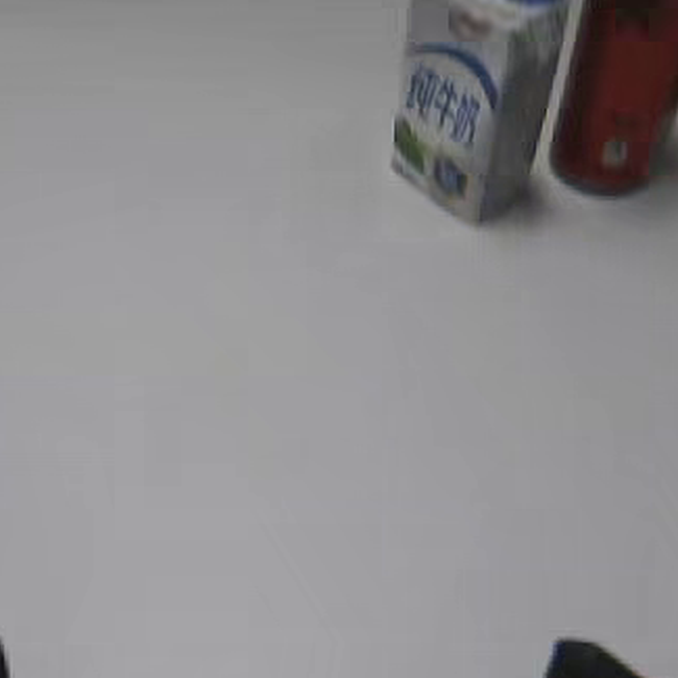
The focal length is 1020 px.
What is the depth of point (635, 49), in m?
0.460
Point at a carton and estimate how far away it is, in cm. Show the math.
Pixel: (472, 90)
Edge pixels: (402, 86), (547, 104)
Span in pixels = √((547 - 402)² + (104 - 86)²) = 146 px
Real span ≈ 6.9 cm
Depth = focal length · real span / span in pixels = 1020 · 6.9 / 146 = 48.2 cm
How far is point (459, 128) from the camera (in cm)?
48.2
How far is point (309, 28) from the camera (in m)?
0.599
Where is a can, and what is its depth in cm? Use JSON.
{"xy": [628, 80], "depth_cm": 47.2}
